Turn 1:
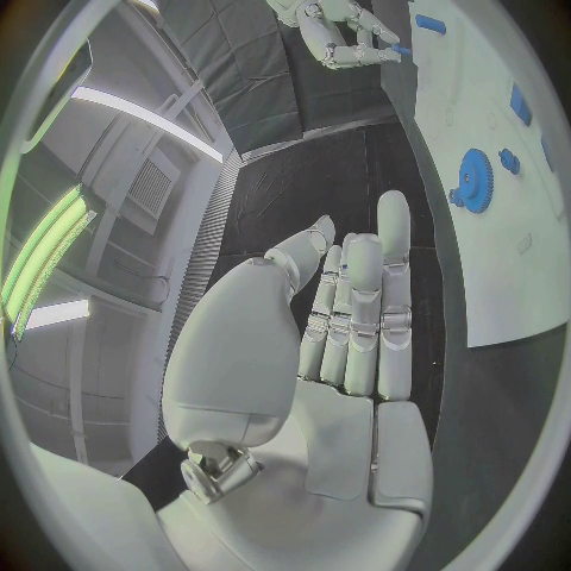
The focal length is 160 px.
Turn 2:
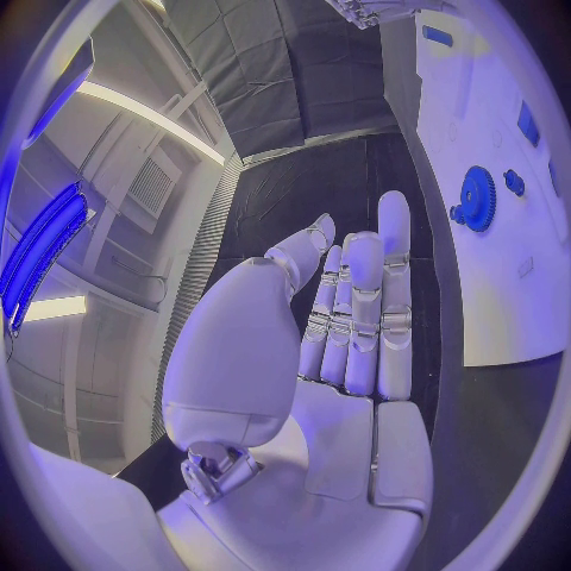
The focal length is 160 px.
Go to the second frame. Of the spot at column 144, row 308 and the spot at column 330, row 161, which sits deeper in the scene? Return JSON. {"value": "spot at column 144, row 308"}
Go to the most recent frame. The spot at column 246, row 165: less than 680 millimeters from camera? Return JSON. {"value": false}
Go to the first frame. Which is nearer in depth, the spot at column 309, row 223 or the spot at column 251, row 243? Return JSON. {"value": "spot at column 309, row 223"}
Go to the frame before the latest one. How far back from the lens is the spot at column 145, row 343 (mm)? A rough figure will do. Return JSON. {"value_mm": 1273}
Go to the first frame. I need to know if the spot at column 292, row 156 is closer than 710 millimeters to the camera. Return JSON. {"value": false}
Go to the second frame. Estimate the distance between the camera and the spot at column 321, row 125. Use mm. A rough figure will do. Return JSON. {"value_mm": 929}
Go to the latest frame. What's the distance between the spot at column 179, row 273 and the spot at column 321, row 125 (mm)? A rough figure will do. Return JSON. {"value_mm": 1542}
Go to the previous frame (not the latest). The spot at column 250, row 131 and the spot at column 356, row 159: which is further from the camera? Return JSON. {"value": "spot at column 250, row 131"}
